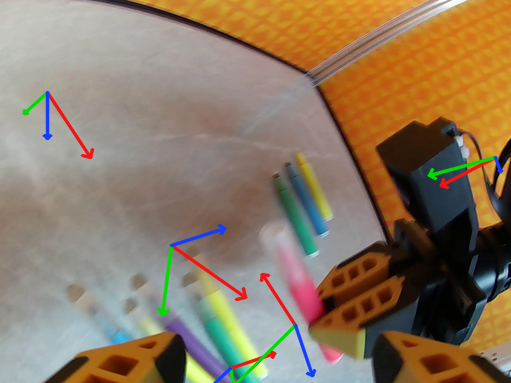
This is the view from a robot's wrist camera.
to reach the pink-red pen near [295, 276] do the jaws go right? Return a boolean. true
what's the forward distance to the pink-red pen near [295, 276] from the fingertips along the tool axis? about 2.2 inches
